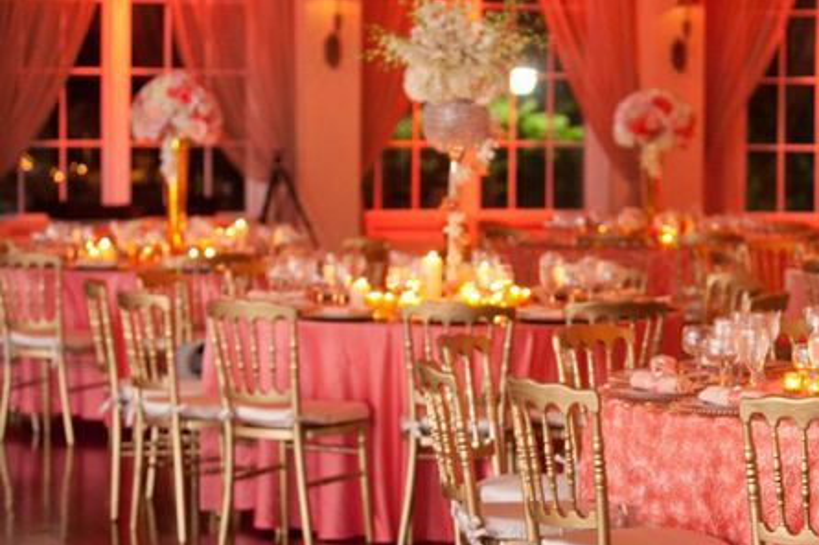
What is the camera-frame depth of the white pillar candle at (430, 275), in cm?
950.0
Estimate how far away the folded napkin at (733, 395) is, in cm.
640.6
